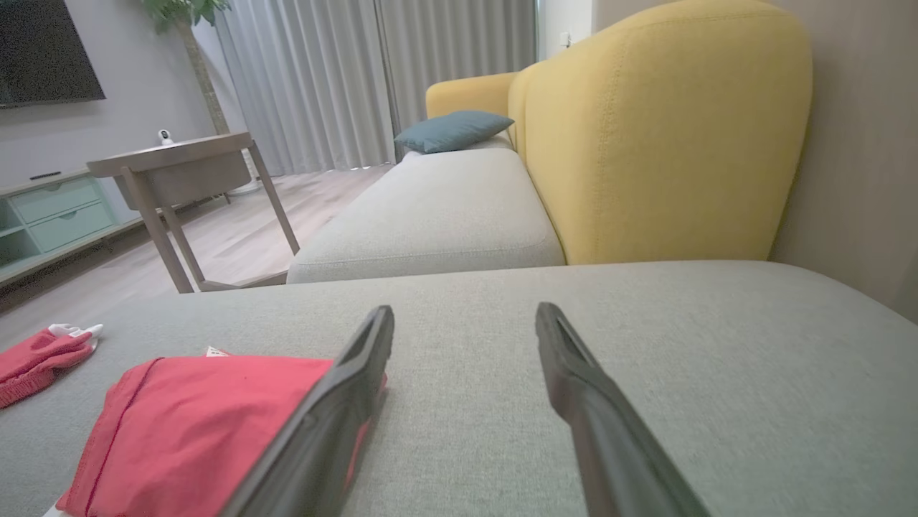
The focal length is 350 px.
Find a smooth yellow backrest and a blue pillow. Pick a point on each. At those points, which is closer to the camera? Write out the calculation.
Smooth yellow backrest: pixel (668, 105), depth ≈ 46.4 cm
Blue pillow: pixel (457, 130), depth ≈ 166.8 cm
Depths: 46.4 < 166.8
Closer to the camera: smooth yellow backrest
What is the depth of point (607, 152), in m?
0.515
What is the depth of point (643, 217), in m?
0.539
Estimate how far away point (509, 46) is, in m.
3.222
